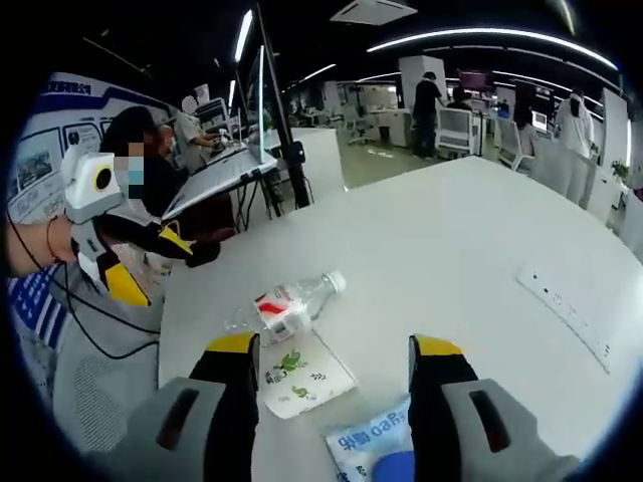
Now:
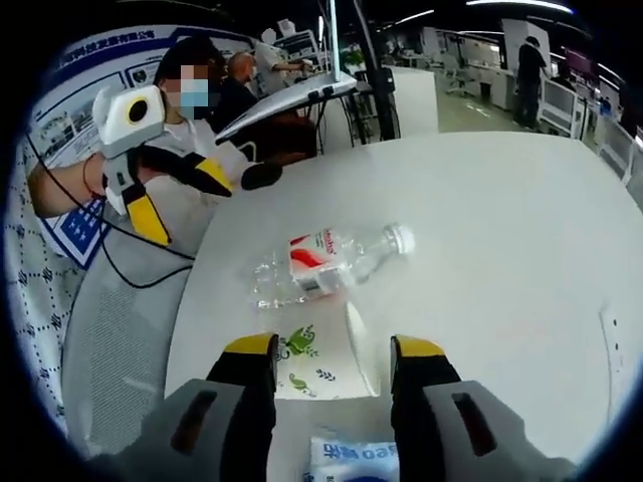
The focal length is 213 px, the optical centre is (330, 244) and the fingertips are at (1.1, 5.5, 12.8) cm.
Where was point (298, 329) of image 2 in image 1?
[285, 355]
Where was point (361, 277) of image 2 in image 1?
[313, 316]
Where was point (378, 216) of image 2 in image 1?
[311, 270]
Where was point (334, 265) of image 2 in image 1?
[294, 309]
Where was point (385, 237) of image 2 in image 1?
[323, 282]
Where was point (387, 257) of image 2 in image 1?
[327, 298]
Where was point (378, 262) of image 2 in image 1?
[322, 302]
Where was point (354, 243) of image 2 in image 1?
[303, 289]
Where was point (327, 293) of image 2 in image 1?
[291, 333]
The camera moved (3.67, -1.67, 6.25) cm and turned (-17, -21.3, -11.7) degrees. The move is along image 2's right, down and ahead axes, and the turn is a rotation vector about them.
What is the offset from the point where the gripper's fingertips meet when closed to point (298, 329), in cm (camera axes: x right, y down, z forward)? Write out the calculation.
Match in image 1: (285, 355)
Lens distortion: too large to triangulate
Depth by eye ~ 13.8 cm
Right of the camera ~ -2.2 cm
Down from the camera ~ 5.9 cm
From the fingertips = (right, down, depth) - fingertips = (-2.2, 5.9, 13.8) - (1.1, 5.5, 12.8) = (-3.3, 0.4, 1.0) cm
Between the fingers? maybe
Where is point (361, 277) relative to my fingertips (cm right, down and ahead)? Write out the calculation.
Match in image 1: (313, 316)
Lens distortion: too large to triangulate
Depth by eye ~ 19.0 cm
Right of the camera = (x - centre x) * depth / focal length = (361 - 330) * 19.0 / 213 = 2.8 cm
Down from the camera = (y - centre y) * depth / focal length = (277 - 244) * 19.0 / 213 = 2.9 cm
From the fingertips = (right, down, depth) - fingertips = (2.8, 2.9, 19.0) - (1.1, 5.5, 12.8) = (1.7, -2.6, 6.2) cm
Between the fingers? no
